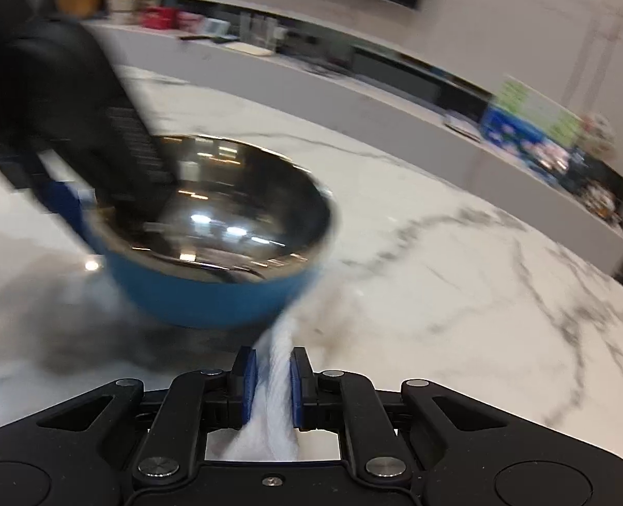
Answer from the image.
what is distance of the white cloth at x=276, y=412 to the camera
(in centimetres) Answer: approx. 11.5 cm
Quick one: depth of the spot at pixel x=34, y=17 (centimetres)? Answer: approx. 7.7 cm
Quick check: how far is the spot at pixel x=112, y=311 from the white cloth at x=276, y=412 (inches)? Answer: approx. 5.0 in
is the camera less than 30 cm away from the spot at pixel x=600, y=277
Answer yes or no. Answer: no
